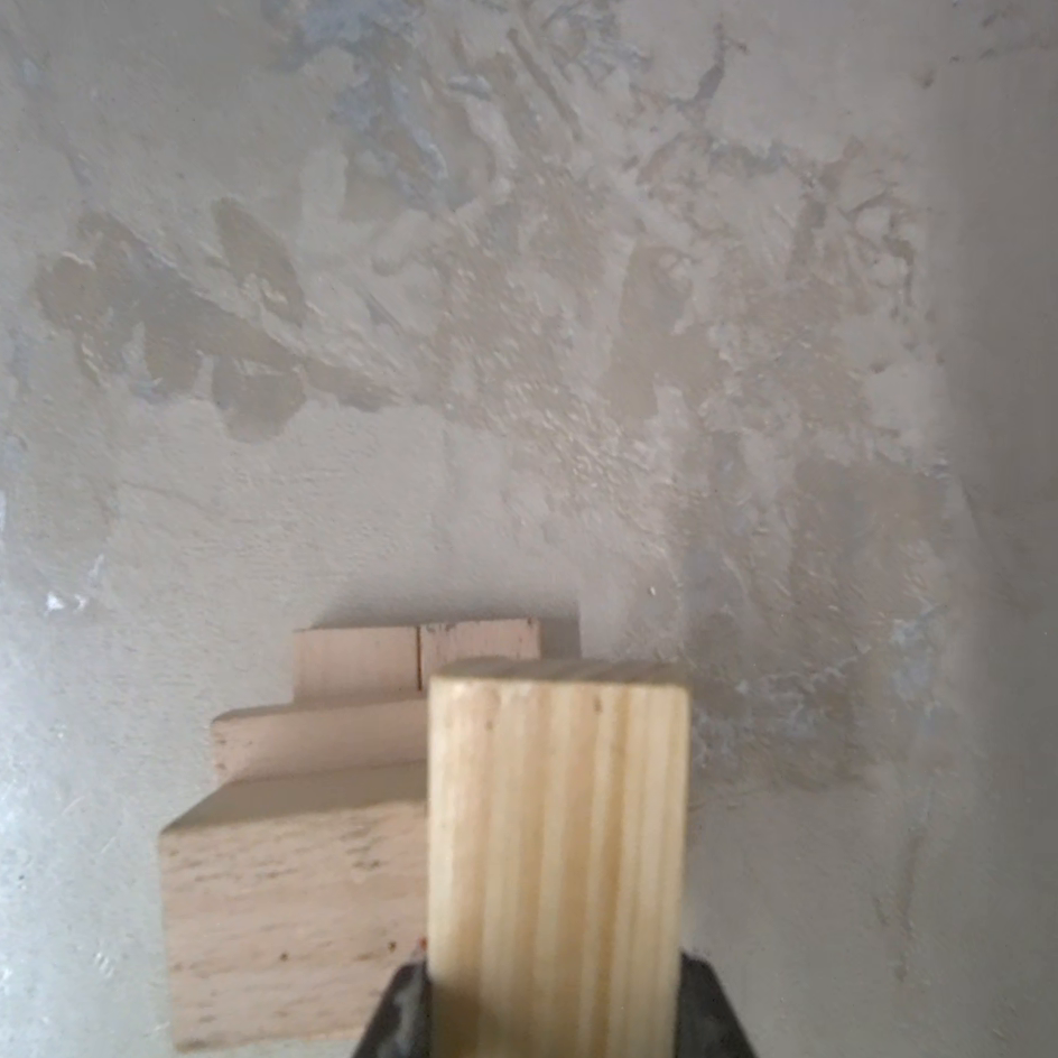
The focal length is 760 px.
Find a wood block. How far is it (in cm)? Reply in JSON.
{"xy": [554, 738], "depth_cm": 8.4}
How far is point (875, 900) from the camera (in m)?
0.178
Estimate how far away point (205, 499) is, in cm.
16.2
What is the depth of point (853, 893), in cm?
17.8
